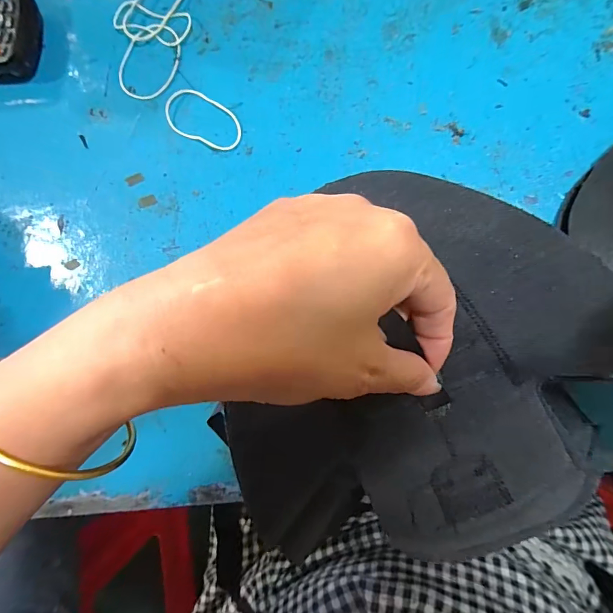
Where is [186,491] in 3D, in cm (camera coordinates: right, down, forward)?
(-8.5, 13.1, 28.1)

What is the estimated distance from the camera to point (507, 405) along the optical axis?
0.577 feet

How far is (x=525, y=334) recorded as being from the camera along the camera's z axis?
17.6 cm

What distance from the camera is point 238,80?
11.63 inches

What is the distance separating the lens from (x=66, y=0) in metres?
0.322

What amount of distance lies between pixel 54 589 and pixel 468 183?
691mm

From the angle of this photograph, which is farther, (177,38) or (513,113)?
(177,38)

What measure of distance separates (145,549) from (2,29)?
1309mm

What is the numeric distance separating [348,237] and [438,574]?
0.864ft

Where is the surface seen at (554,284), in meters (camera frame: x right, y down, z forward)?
(0.108, -0.010, 0.173)

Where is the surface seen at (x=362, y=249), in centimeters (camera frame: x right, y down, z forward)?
(1.7, -1.8, 12.1)

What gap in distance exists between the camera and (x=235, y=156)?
0.291 metres

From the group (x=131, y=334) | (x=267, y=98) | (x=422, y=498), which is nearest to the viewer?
(x=131, y=334)

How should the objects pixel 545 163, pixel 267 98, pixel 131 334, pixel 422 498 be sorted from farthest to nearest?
pixel 267 98 > pixel 545 163 > pixel 422 498 > pixel 131 334

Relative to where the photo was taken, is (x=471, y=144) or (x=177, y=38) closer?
(x=471, y=144)

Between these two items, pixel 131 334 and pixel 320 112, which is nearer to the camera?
pixel 131 334

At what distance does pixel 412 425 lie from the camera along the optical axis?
0.608 ft

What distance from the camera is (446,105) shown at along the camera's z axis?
0.273m

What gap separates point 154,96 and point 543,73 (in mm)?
282

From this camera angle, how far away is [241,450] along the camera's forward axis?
19.4cm

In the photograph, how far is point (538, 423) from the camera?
6.78 inches

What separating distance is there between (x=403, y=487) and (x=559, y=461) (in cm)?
6.6

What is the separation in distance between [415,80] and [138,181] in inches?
8.64
